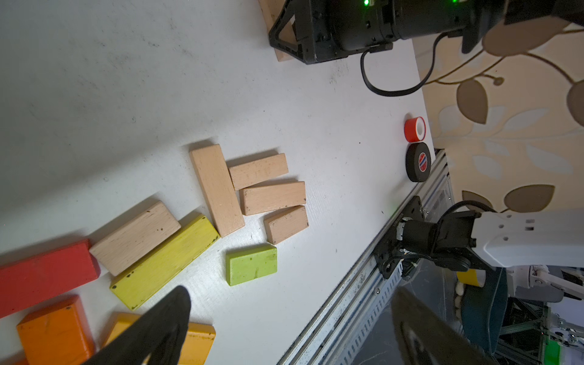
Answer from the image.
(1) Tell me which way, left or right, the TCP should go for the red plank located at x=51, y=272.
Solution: From what I can see, left.
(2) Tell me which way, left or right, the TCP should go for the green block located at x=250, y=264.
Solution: From what I can see, left.
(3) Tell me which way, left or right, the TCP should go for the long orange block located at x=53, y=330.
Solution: From what I can see, left.
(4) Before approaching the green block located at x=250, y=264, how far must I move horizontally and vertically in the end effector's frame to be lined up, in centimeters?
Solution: The gripper should go 4.6 centimeters left and 9.6 centimeters down.
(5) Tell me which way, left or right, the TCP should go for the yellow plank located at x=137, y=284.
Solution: From what I can see, left.
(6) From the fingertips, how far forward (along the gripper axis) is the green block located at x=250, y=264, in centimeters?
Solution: 10.6 centimeters in the pointing direction.
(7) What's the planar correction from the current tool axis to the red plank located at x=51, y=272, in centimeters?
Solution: To center the red plank located at x=51, y=272 on the tool axis, the gripper moves 17.2 centimeters left and 3.2 centimeters down.
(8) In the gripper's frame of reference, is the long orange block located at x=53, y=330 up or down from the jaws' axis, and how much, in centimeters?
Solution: The gripper should go 6.7 centimeters down.
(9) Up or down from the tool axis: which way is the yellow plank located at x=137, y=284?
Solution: Go down.
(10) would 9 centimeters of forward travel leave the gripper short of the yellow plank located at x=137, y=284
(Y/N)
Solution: N.
